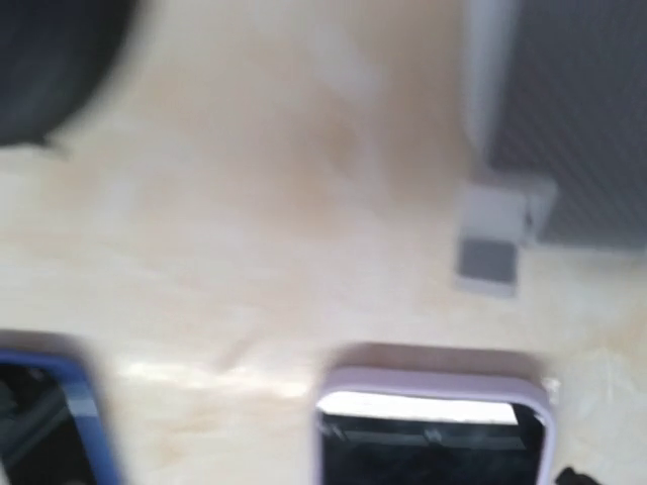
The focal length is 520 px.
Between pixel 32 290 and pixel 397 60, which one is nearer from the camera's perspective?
pixel 397 60

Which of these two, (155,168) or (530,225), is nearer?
(530,225)

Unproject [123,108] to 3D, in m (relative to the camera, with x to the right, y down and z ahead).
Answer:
(-0.063, -0.043, 0.158)

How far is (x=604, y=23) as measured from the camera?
0.121 metres

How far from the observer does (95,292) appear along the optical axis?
18.0cm

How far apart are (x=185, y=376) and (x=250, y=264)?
0.172ft

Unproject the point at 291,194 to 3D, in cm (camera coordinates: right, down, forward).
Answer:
(-0.8, -1.4, 15.4)

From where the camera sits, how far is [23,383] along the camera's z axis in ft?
0.603

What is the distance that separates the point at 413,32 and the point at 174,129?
0.255ft

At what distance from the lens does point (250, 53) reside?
14.4 cm

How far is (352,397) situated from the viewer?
0.161m

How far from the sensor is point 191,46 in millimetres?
147

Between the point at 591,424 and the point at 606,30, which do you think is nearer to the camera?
the point at 606,30

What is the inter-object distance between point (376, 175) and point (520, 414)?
0.278ft

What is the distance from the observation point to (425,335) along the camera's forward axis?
15.6 cm

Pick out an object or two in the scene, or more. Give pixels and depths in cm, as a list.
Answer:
- phone (435, 429): 15.7 cm

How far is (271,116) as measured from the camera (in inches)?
5.84
